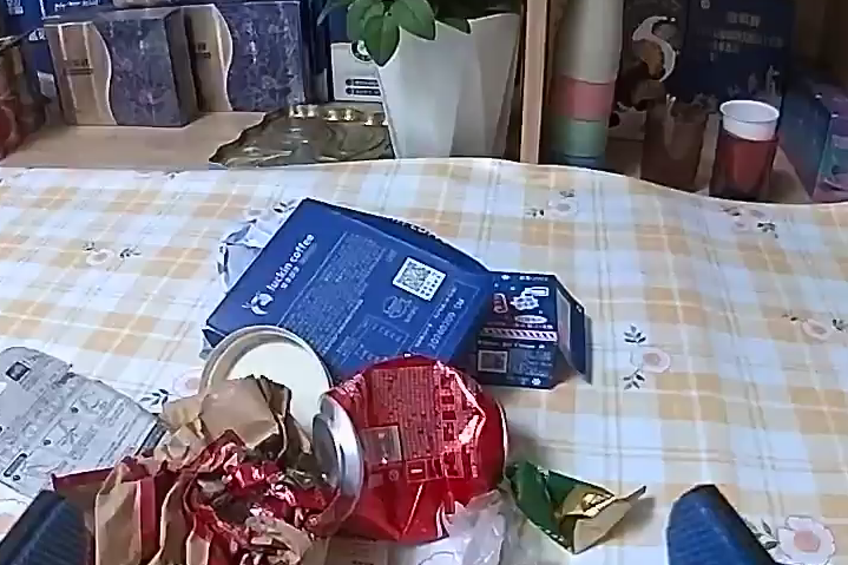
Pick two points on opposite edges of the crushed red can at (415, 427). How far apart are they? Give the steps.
Real size ≈ 10.3 cm
Edges: (412, 546), (418, 355)
Size in pixels = √((418 − 412)² + (546 − 355)²) = 191 px
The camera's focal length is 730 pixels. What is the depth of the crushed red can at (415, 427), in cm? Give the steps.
Depth = focal length × real size / size in pixels = 730 × 10.3 / 191 = 39.4 cm
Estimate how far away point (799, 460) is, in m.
0.407
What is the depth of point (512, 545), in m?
0.346
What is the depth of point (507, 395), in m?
0.475
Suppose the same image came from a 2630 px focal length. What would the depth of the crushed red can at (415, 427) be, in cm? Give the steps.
Depth = focal length × real size / size in pixels = 2630 × 10.3 / 191 = 141.8 cm
